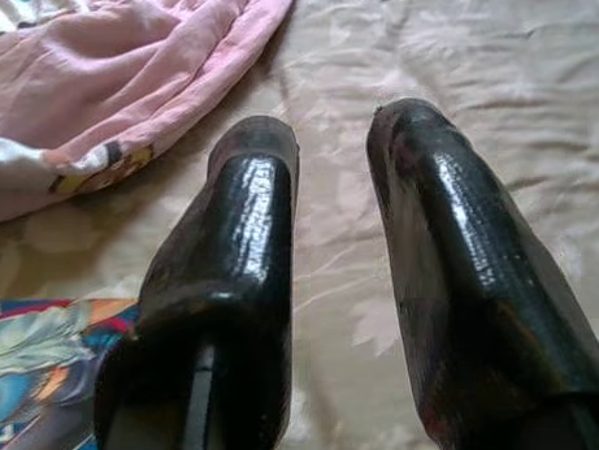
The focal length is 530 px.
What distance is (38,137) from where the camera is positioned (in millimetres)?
379

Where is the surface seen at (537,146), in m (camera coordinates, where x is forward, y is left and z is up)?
(0.439, -0.207, 0.068)

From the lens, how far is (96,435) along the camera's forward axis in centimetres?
7.4

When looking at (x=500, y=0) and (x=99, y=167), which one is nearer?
(x=99, y=167)

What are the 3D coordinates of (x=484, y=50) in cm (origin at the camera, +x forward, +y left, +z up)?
(52.7, -19.3, 18.4)

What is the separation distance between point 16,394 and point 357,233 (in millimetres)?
222

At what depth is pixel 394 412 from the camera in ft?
0.97

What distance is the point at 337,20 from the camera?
0.55m

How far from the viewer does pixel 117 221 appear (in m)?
0.37

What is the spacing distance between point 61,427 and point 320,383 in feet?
0.44

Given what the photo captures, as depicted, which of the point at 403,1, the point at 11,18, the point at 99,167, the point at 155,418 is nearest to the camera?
the point at 155,418

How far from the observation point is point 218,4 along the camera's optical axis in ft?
1.64

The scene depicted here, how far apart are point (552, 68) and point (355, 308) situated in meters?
0.36

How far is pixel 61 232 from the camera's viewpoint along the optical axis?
0.36 metres

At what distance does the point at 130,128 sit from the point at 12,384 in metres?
0.19

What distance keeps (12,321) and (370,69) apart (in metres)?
0.36

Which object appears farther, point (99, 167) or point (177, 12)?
point (177, 12)

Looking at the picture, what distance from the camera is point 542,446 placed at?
0.07 metres

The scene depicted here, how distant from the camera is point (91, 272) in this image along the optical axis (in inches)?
13.49

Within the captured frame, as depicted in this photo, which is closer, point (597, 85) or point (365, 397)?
point (365, 397)

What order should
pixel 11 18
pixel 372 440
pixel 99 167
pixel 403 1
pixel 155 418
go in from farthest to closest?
pixel 403 1 → pixel 11 18 → pixel 99 167 → pixel 372 440 → pixel 155 418

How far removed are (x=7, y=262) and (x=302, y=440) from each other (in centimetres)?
21.5

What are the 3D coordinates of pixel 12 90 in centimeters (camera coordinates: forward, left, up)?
(37.7, 20.4, 9.6)
